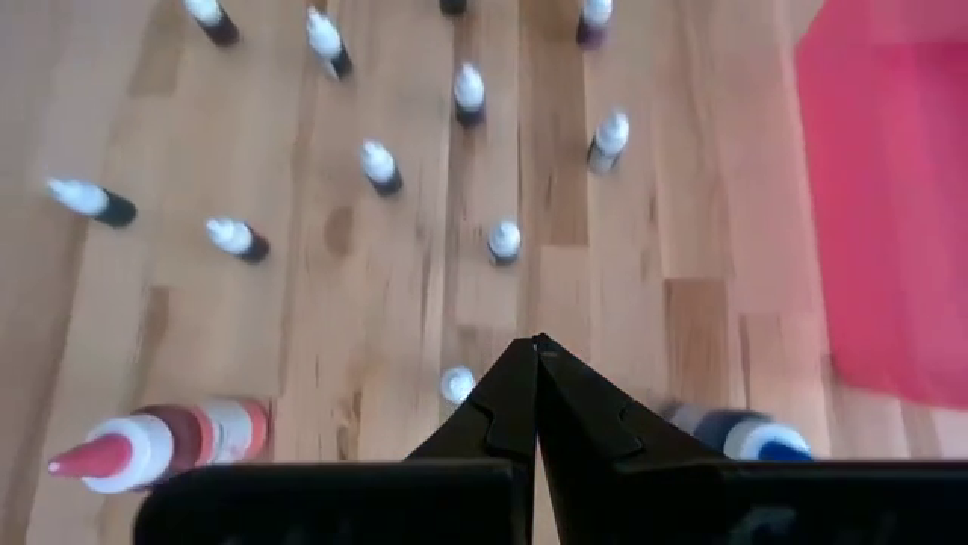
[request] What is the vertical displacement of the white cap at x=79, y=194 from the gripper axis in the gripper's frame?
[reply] up by 3 mm
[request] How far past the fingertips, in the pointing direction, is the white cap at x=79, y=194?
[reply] approx. 169 mm
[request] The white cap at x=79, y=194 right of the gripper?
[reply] no
